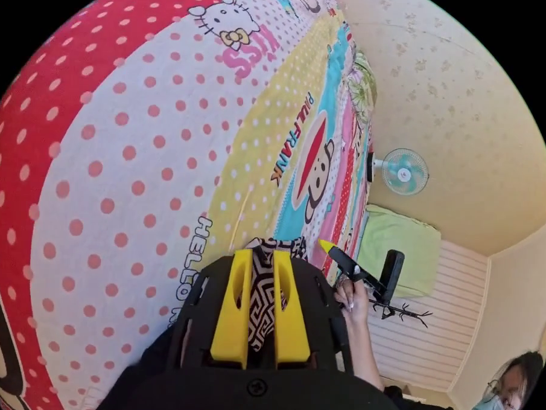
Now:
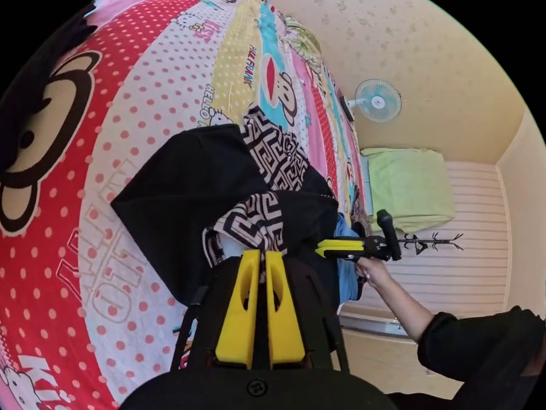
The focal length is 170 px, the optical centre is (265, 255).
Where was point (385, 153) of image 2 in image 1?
[387, 215]
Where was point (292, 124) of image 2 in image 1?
[309, 220]
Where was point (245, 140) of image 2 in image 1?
hidden
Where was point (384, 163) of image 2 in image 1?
[382, 224]
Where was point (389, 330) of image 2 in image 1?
hidden
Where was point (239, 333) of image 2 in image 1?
moved
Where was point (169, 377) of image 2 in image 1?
on the gripper
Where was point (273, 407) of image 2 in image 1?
on the gripper
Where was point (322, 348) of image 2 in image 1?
on the gripper
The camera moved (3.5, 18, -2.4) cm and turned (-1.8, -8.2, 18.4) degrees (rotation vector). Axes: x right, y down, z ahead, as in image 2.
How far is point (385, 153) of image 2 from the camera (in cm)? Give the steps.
In image 1: (387, 215)
Lens distortion: too large to triangulate
Depth: about 135.6 cm
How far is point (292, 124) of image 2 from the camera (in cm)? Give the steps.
In image 1: (309, 220)
Lens distortion: too large to triangulate
Depth: about 30.0 cm
